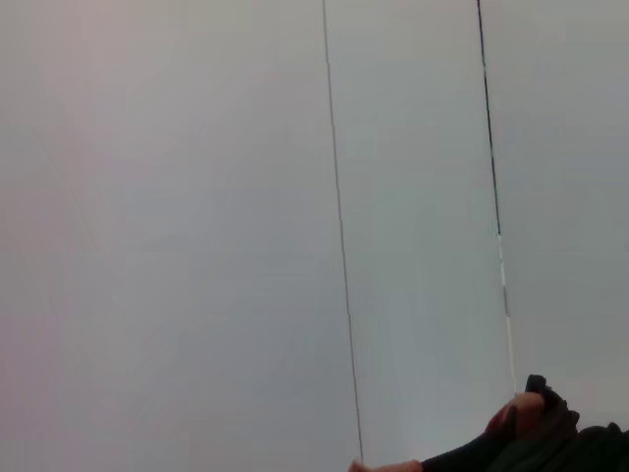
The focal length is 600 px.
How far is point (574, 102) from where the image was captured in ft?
2.911

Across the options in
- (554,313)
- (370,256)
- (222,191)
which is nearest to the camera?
(222,191)

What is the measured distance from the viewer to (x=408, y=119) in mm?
828

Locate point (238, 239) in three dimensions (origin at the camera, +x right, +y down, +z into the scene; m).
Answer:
(-0.073, 0.001, 0.626)

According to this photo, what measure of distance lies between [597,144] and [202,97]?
582mm

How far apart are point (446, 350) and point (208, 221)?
1.401ft

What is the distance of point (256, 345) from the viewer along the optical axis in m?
0.633

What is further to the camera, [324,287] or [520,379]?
[520,379]

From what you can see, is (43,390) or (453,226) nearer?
(43,390)

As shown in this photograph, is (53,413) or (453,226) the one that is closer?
(53,413)

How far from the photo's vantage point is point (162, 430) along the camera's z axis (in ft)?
1.841

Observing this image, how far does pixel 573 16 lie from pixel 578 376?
1.743ft

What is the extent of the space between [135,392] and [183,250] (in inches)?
5.46

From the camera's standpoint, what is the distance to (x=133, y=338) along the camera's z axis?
54.8cm

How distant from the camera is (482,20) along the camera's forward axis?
3.208ft

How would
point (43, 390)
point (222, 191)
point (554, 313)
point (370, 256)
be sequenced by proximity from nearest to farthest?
point (43, 390) < point (222, 191) < point (370, 256) < point (554, 313)

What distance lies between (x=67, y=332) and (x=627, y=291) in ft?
2.414

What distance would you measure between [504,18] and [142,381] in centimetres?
77.6

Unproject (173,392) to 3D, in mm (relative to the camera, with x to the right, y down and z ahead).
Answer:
(-127, 146, 569)

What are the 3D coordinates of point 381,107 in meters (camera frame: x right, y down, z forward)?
(0.097, -0.173, 0.792)

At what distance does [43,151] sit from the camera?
510 millimetres

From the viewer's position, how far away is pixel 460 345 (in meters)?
0.878

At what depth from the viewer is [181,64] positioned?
1.957 ft
